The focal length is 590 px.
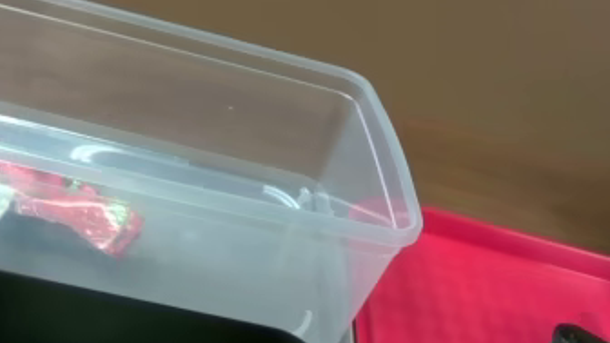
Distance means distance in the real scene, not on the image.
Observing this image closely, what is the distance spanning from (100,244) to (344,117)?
20.2cm

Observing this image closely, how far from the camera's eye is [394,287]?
15.57 inches

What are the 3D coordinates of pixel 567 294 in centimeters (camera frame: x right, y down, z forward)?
(19.2, 9.0, 45.1)

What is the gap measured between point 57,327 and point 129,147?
0.184 meters

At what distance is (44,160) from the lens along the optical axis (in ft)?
0.762

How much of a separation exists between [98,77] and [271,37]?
0.238m

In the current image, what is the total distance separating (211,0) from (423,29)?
0.710ft

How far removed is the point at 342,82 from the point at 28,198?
0.223m

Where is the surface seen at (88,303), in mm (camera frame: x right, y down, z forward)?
(-97, 59, 258)

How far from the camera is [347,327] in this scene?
30.3 centimetres

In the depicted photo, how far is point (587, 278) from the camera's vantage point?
47.7cm

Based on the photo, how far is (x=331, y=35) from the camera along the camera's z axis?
0.599 metres

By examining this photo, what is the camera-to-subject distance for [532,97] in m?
0.655

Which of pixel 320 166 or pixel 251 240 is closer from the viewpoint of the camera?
pixel 251 240

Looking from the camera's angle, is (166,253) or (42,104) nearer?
(166,253)

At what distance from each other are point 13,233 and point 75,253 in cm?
2.9

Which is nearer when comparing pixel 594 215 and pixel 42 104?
pixel 42 104

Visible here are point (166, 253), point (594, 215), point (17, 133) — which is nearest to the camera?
point (166, 253)

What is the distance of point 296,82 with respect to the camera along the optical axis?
0.402 metres

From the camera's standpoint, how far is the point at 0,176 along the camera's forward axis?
0.787 ft

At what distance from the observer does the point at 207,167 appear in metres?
0.435

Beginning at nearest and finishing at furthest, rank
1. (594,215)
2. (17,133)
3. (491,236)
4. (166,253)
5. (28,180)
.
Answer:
(28,180) → (166,253) → (17,133) → (491,236) → (594,215)

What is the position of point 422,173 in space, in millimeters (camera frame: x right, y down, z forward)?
(106, 1, 551)
